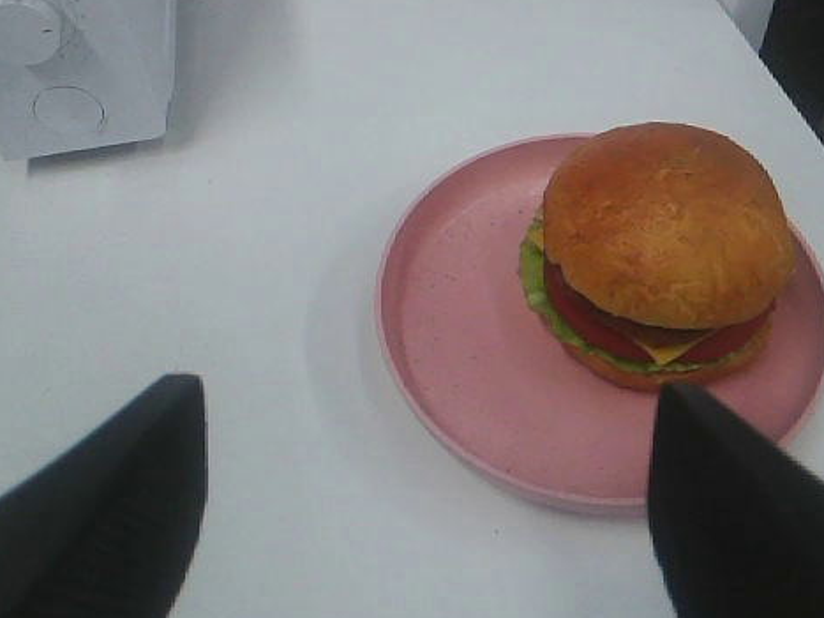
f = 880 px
Input: When the timer knob near <20, 22> is spotted before the burger near <659, 244> during a straight side-to-side glance across the photo, toward which side, right or left, is the glance moving?
Output: Right.
Input: What sign is the burger near <659, 244>'s horizontal offset from centre if rightward counts as positive, positive or negative?
Output: Positive.
Input: Which would take more wrapping paper to cover completely, the timer knob near <20, 22> or the burger near <659, 244>?
Output: The burger.
Input: Does the left half of the photo contain less or more of the timer knob near <20, 22> than the right half?
Output: More.
Input: Turn the image a quarter turn counterclockwise. Which of the burger near <659, 244> or the timer knob near <20, 22> would then be further right?
Output: The burger.
Input: Which of the timer knob near <20, 22> or the burger near <659, 244> would leave less free room in a box after being packed?
Output: The burger.
